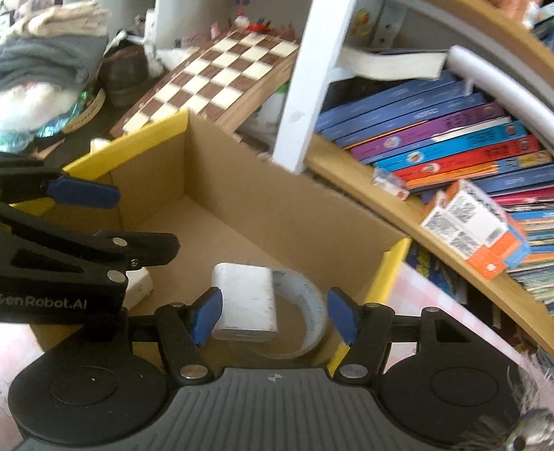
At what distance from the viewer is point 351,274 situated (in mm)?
237

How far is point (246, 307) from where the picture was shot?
0.173 meters

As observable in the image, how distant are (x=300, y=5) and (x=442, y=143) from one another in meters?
0.450

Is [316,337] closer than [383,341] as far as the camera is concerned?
No

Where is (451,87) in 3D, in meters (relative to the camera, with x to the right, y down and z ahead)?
(0.224, -0.175, 0.261)

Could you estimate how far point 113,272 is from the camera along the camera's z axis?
0.079 meters

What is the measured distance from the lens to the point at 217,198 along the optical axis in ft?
0.952

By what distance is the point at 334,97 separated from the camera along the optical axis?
37.0 cm

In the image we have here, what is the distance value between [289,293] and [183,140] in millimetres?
189

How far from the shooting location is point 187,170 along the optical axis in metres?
0.293

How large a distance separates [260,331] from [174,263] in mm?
135

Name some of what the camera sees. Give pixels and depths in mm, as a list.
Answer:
- box (282, 207): 242 mm
- adapter (245, 302): 175 mm

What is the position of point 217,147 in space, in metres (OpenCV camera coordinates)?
(-0.056, -0.074, 0.246)

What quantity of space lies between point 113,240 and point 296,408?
0.313ft

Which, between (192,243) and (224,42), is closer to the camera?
(192,243)

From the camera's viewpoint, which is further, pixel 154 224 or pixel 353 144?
pixel 353 144

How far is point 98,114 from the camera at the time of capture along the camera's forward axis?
33.5cm

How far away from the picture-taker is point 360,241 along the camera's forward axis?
0.213 meters
